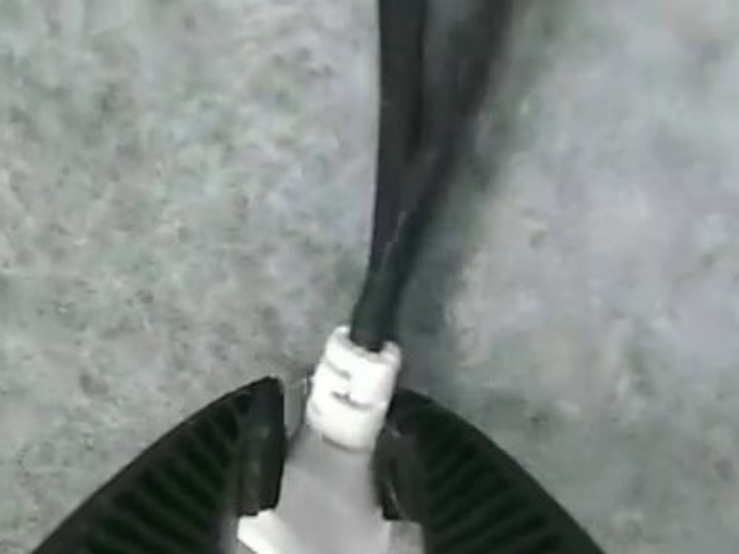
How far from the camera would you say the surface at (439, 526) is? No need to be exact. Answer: 0.10 metres
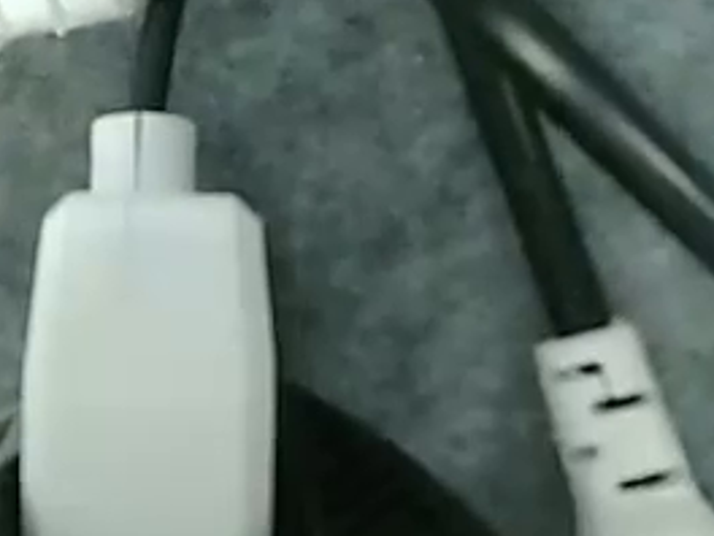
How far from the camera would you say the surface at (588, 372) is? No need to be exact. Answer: 0.12 metres
